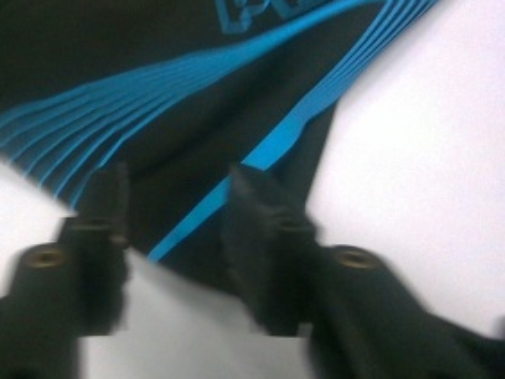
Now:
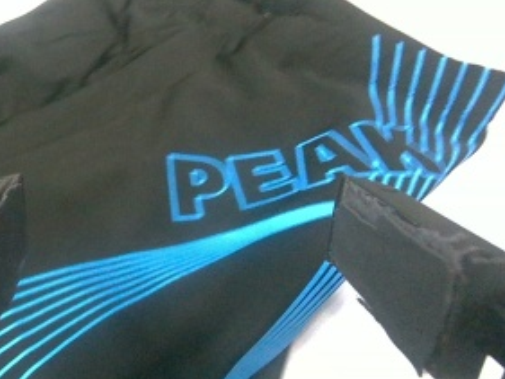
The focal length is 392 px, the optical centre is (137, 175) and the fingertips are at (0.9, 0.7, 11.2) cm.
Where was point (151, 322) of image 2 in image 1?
[218, 97]
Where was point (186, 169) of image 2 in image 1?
out of view
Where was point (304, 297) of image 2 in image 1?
[349, 58]
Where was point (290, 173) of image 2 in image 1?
out of view
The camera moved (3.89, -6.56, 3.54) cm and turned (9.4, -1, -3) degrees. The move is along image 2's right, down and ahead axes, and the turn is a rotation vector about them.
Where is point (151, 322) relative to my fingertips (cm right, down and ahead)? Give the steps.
Same point in image 1: (218, 97)
Lens distortion: small
With the camera's turn undone = (218, 97) rotated by (-9.4, 1, 3) degrees = (226, 167)
Parallax in y = 167 - 322 = -155 px
Pixels from centre = 167 - 175 = -8 px
Depth = (focal length × move down - pixels from centre × move ahead) / parallax = (392 × (-6.56) - (-8) × 3.54) / (-155) = (-2571.52 - (-28.32)) / (-155) = -2543.2 / (-155) = 16.4 cm
Right of the camera = (x - centre x) × depth / focal length = (151 - 137) × 16.4 / 392 = 0.6 cm
Down from the camera = (y - centre y) × depth / focal length = (322 - 175) × 16.4 / 392 = 6.1 cm
Offset = (right, down, depth) - fingertips = (0.6, 6.1, 16.4) - (0.9, 0.7, 11.2) = (-0.3, 5.4, 5.2) cm
Would the fingertips close on that exact spot? no
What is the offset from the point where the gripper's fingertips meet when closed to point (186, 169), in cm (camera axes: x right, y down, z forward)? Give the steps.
Same point in image 1: out of view, so can't triangulate
Depth ≈ 21.5 cm
Right of the camera = (x - centre x) × depth / focal length = (186 - 137) × 21.5 / 392 = 2.7 cm
Down from the camera = (y - centre y) × depth / focal length = (169 - 175) × 21.5 / 392 = -0.3 cm
Offset = (right, down, depth) - fingertips = (2.7, -0.3, 21.5) - (0.9, 0.7, 11.2) = (1.8, -1.0, 10.3) cm
Would the fingertips close on that exact spot? no
